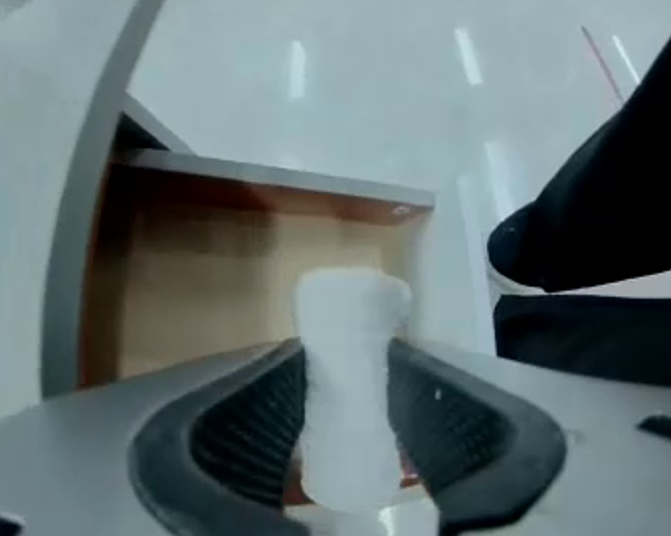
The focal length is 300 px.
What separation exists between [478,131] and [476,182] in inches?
6.87

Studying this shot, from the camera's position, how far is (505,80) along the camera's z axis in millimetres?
784

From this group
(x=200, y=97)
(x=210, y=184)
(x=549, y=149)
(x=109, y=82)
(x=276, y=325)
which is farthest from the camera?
(x=200, y=97)

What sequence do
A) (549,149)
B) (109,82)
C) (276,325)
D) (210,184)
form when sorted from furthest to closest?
(549,149)
(276,325)
(210,184)
(109,82)

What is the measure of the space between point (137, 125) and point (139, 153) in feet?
0.063

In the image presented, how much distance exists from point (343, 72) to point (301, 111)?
0.211m

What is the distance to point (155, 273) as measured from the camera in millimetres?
200

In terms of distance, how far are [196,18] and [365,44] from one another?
86.9 cm

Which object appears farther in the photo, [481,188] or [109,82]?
[481,188]

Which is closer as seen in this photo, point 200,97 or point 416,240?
point 416,240

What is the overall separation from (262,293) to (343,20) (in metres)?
1.177

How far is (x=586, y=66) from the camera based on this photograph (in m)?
0.732

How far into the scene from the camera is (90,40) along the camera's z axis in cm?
6.9

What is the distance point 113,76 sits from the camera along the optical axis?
0.071 meters

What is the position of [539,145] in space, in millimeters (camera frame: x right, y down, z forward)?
(635, -350, 755)

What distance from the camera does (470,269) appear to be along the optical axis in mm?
182

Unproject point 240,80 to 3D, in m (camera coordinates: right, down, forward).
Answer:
(-0.363, -0.681, 0.931)

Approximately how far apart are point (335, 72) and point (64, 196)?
104.5 cm

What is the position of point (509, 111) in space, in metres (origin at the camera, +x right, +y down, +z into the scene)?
(0.563, -0.474, 0.776)

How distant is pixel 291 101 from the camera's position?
890mm

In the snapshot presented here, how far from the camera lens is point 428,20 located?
2.765 ft

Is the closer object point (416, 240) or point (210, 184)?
point (210, 184)

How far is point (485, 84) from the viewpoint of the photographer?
0.795m
